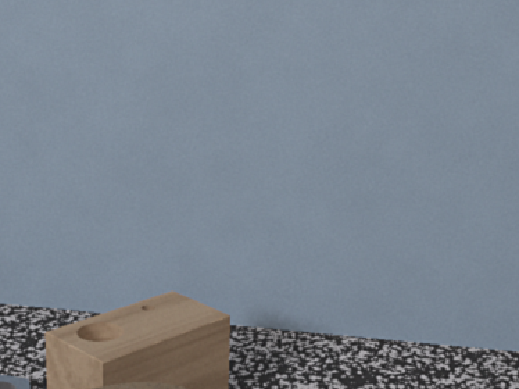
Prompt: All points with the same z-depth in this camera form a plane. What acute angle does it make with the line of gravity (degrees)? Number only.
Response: 17

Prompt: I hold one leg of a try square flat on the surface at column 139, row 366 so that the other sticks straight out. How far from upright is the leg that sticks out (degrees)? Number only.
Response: 90

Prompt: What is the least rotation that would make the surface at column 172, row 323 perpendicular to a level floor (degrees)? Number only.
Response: 90

